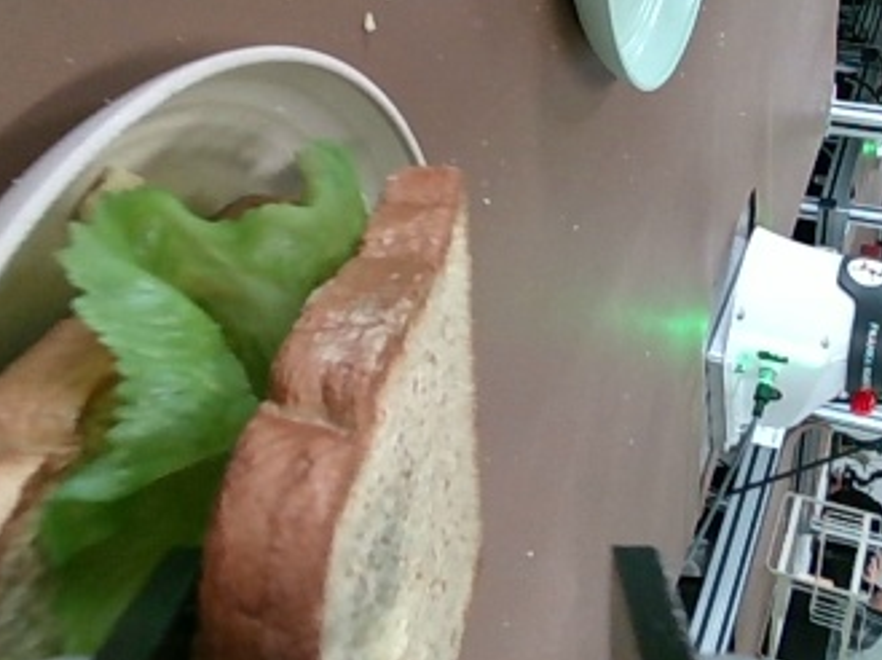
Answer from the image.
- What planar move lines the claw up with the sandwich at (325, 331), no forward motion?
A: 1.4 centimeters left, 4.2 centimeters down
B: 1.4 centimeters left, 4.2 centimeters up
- B
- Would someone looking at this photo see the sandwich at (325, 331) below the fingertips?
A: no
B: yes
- A
